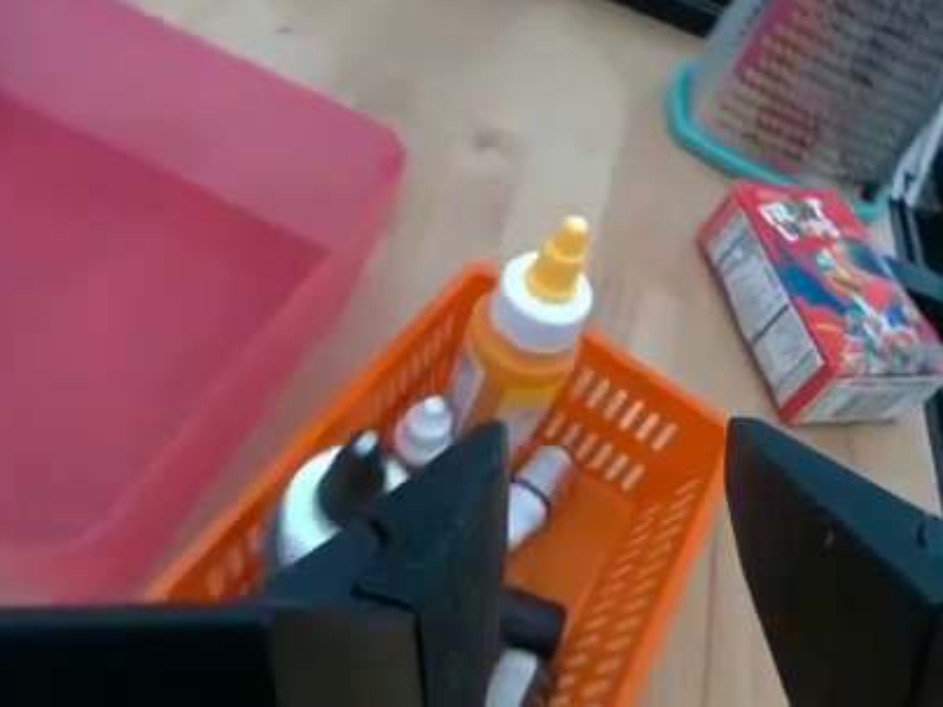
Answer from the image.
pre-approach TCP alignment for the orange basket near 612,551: 1.5 centimetres right, then 12.1 centimetres down
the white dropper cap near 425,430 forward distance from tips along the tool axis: 11.2 centimetres
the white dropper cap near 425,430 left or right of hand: left
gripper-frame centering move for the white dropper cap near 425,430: 4.7 centimetres left, then 5.9 centimetres down
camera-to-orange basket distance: 27.6 centimetres
